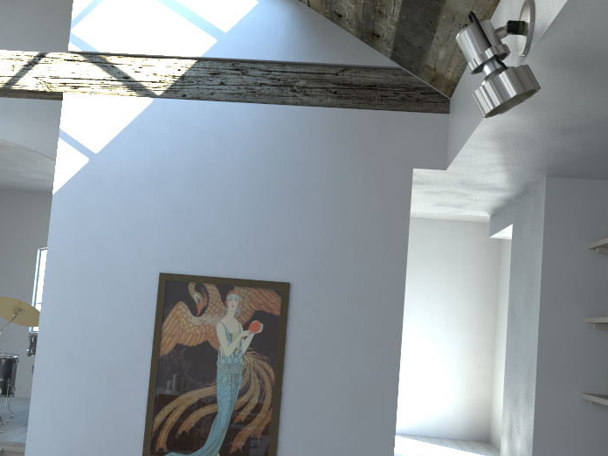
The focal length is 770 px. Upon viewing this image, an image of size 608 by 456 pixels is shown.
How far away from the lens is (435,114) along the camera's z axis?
4.37 metres

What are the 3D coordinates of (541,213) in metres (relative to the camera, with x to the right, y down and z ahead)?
(1.30, -0.08, 4.34)

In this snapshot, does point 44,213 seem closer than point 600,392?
No

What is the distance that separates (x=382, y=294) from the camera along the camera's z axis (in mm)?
4256

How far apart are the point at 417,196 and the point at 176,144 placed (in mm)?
1693

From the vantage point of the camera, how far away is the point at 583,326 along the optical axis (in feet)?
13.8

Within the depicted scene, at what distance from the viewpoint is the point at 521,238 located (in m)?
4.78

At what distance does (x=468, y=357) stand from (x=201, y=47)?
23.6 ft

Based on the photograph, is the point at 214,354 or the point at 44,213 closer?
the point at 214,354

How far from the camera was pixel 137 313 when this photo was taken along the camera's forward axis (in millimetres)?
4296

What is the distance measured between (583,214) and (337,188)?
133 cm

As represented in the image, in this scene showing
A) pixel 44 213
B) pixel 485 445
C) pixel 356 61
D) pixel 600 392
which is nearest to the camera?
pixel 600 392

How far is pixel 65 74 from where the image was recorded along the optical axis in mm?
4503

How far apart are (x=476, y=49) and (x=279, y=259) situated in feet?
6.75

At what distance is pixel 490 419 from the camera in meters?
10.3

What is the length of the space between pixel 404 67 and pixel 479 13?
3.69 ft

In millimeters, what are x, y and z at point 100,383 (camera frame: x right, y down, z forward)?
(-1135, 867, 4255)

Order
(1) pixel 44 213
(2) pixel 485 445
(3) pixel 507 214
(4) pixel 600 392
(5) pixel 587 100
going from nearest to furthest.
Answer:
(5) pixel 587 100, (4) pixel 600 392, (3) pixel 507 214, (2) pixel 485 445, (1) pixel 44 213

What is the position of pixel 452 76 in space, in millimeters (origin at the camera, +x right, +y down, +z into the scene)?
(766, -781, 4075)

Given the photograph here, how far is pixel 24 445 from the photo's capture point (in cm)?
725

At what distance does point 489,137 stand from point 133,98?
2.06 m

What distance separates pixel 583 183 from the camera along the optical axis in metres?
4.29
